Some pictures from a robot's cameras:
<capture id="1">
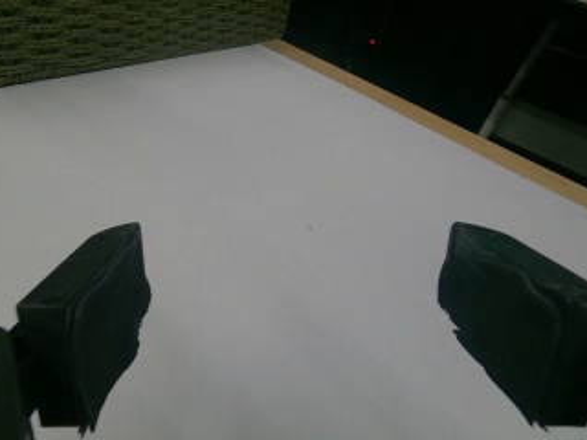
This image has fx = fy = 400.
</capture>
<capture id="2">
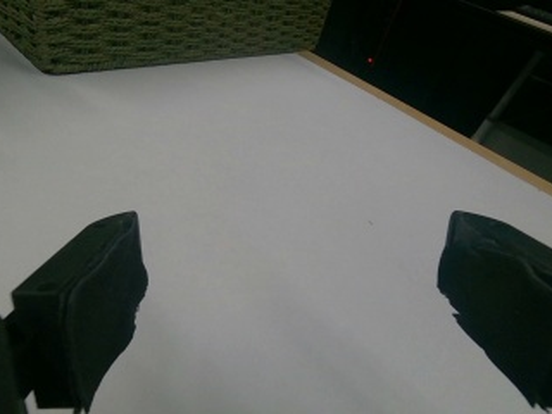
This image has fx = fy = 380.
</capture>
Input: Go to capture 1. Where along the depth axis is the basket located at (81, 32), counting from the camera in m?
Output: about 0.319 m
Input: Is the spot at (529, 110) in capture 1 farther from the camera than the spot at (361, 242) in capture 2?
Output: yes
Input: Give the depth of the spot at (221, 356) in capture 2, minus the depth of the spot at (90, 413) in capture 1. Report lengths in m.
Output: 0.094 m
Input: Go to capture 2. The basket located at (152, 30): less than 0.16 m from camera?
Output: no
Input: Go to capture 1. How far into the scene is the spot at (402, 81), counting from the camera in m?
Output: about 1.783 m
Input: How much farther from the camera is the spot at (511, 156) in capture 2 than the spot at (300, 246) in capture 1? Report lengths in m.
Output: 1.291 m
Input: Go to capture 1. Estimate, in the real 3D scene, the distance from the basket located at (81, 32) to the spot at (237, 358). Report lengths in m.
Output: about 0.305 m
